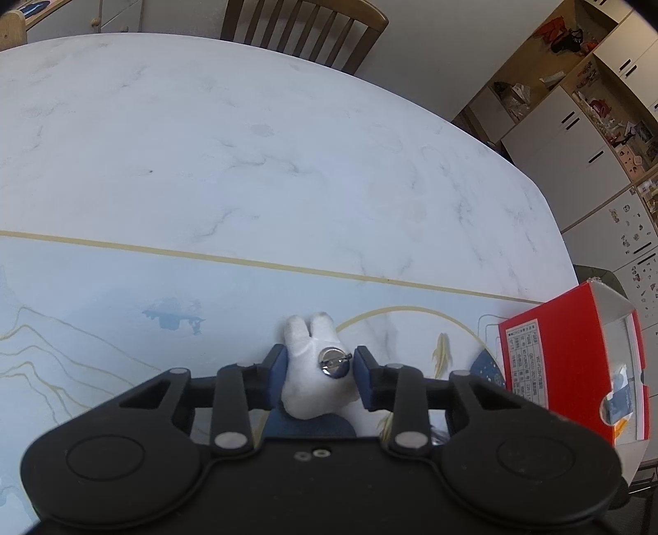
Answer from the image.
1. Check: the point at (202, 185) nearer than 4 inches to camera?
Nope
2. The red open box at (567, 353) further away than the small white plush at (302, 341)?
Yep
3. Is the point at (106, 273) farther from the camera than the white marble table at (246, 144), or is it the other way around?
white marble table at (246, 144)
